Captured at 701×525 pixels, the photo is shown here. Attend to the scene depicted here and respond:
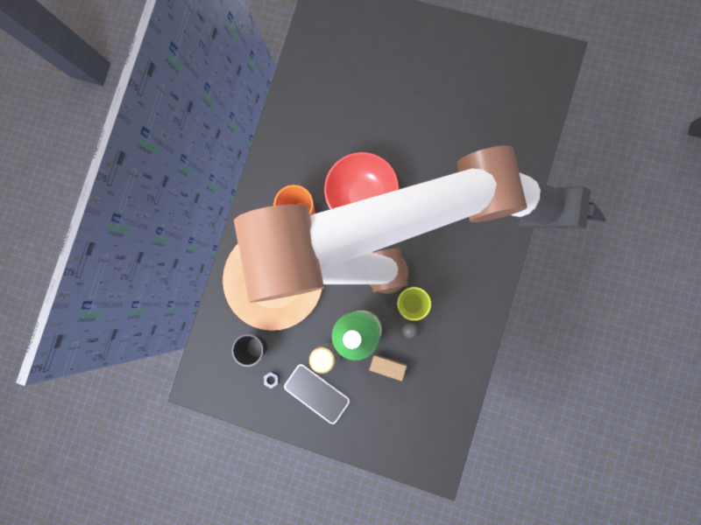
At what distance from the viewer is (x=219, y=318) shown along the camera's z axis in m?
1.166

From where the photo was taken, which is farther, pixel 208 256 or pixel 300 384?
pixel 208 256

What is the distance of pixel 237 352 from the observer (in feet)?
3.602

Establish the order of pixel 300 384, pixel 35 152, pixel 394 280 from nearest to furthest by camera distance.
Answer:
pixel 394 280, pixel 300 384, pixel 35 152

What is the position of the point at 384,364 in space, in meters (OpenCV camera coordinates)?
(0.076, 0.229, 1.089)

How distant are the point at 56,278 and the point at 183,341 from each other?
788 millimetres

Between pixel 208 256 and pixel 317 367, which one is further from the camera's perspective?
pixel 208 256

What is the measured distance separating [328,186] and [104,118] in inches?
61.29

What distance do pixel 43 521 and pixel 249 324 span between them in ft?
5.541

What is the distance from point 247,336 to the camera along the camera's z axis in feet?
3.580

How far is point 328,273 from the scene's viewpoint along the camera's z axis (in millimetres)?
551

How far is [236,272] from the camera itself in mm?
1160

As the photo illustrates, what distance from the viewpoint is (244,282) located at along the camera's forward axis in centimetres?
116.2

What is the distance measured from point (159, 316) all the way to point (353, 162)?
83.3 cm

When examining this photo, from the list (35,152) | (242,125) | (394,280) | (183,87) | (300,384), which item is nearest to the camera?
(394,280)

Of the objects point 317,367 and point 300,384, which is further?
point 300,384

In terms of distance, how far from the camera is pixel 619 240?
1941 millimetres

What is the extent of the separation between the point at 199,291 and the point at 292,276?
144.0 cm

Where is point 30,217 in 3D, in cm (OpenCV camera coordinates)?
(-142.7, -20.1, 216.4)

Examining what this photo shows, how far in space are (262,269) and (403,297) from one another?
689 millimetres

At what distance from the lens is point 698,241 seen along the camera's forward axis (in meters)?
1.915

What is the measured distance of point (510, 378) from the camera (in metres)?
1.935

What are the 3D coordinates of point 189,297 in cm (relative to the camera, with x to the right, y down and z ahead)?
(-56.7, 12.2, 171.2)
